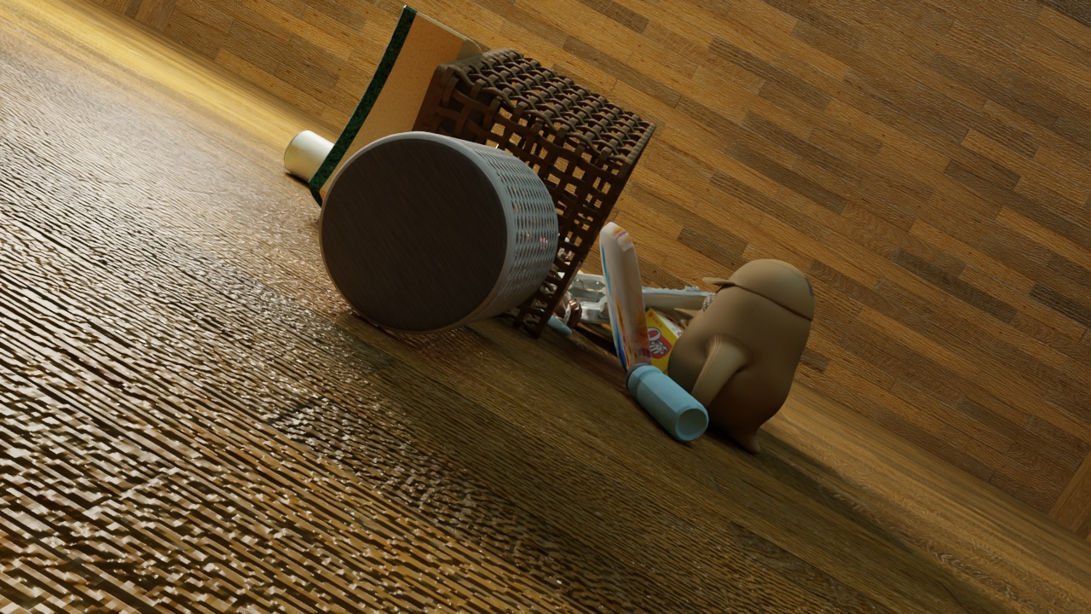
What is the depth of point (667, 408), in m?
0.754
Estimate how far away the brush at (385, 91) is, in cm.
91.9
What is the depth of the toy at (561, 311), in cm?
106.3
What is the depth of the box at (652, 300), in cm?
111.5
